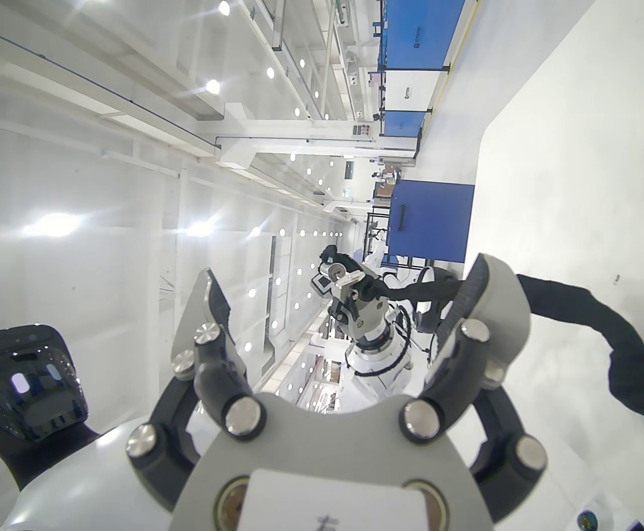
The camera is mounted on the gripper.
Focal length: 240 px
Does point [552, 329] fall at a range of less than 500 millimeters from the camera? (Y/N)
Y.
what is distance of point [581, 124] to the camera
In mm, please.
The distance from the camera to point [581, 124] is 320 millimeters.
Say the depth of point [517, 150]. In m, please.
In this image, the depth of point [517, 150] is roughly 0.496 meters.
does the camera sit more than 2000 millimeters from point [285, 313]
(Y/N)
Y.
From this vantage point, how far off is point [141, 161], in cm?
Relative to the camera, point [141, 161] sits at a depth of 282.3 centimeters.
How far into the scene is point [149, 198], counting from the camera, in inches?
From the lens, point [149, 198] is about 117.5 inches away.
